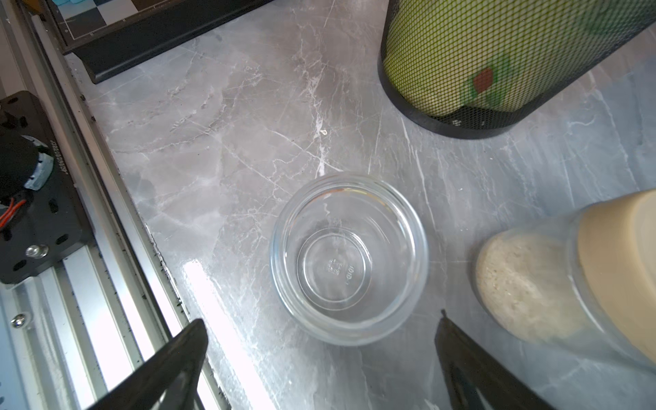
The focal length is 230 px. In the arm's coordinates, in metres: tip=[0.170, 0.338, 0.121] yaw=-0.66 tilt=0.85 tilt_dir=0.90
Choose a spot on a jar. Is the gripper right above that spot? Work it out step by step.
Jar: pixel (561, 269)
Where the gripper would land: (321, 314)
Gap right in the image ≈ 0.134 m
Gap up in the image ≈ 0.026 m
Image right, in the arm's axes = (cos(yaw), sin(yaw)) = (cos(-0.66), sin(-0.66)) = (0.790, -0.613)
Image up, in the arm's axes = (-sin(yaw), cos(yaw)) = (0.613, 0.790)
Move = gap right * image right + gap up * image up = 0.134 * (0.790, -0.613) + 0.026 * (0.613, 0.790) = (0.122, -0.062) m
Goal = tip + move = (0.170, 0.338) + (0.122, -0.062) = (0.292, 0.276) m
Length of the move = sqrt(0.122^2 + (-0.062)^2) = 0.137 m
Lined up (within 0.02 m)? 0.137 >= 0.02, so no
